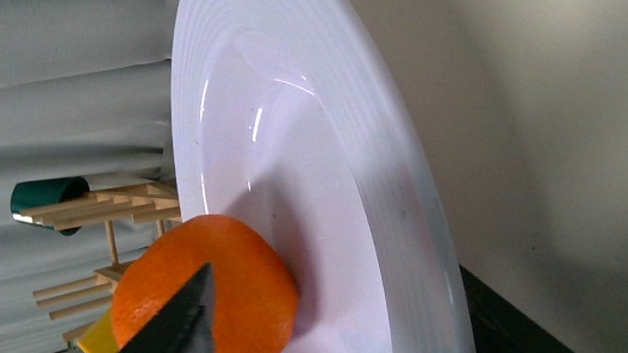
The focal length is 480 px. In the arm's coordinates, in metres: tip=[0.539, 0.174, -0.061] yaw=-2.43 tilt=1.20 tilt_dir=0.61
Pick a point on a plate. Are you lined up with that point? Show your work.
Plate: pixel (296, 141)
Going straight down, the gripper lands at: (451, 243)
Offset right in the picture ≈ -0.076 m
Offset up in the picture ≈ -0.001 m
Picture right, in the arm's axes = (cos(yaw), sin(yaw)) = (cos(-2.43), sin(-2.43)) = (-0.757, -0.653)
Picture up, in the arm's axes = (-sin(yaw), cos(yaw)) = (0.653, -0.757)
Move = offset right × picture right + offset up × picture up = -0.076 × (-0.757, -0.653) + (-0.001) × (0.653, -0.757) = (0.057, 0.050) m
New position = tip + move = (0.539, 0.174) + (0.057, 0.050) = (0.596, 0.224) m
Distance to move = √(0.057² + 0.050²) = 0.076 m
Lined up (within 0.02 m)? 0.076 ≥ 0.02, so no
